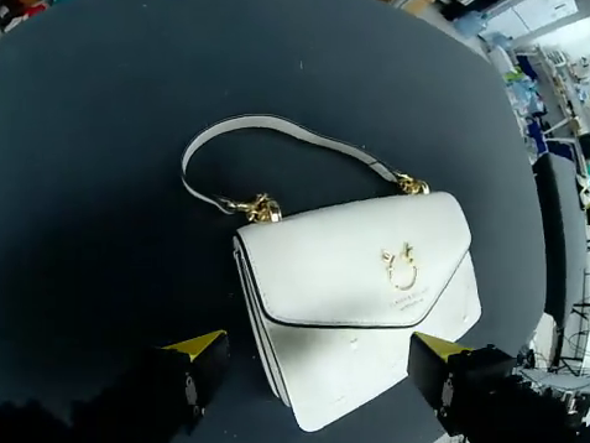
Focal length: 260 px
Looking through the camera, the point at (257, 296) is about 13.9 cm away.
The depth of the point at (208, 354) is 8.6 cm.
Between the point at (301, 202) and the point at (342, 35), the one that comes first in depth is the point at (301, 202).
